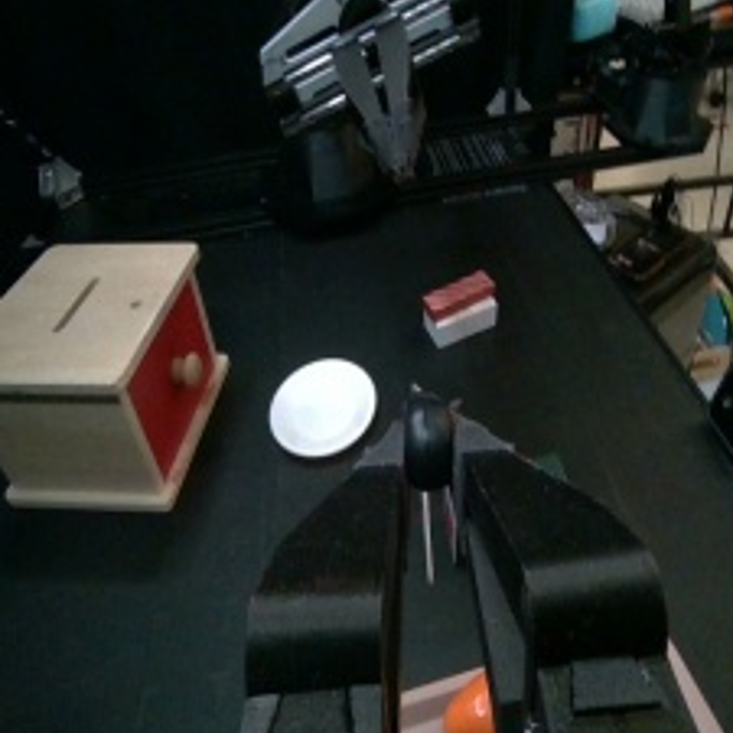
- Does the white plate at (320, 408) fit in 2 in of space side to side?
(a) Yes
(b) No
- (b) No
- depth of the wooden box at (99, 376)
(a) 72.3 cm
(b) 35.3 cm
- (b) 35.3 cm
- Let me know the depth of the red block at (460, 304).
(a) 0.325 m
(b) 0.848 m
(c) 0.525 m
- (c) 0.525 m
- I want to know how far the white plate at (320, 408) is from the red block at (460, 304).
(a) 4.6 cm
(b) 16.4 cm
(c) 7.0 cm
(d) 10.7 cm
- (b) 16.4 cm
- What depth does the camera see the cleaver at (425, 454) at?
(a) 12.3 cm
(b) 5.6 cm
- (a) 12.3 cm
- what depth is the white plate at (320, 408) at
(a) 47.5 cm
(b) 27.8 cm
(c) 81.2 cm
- (a) 47.5 cm
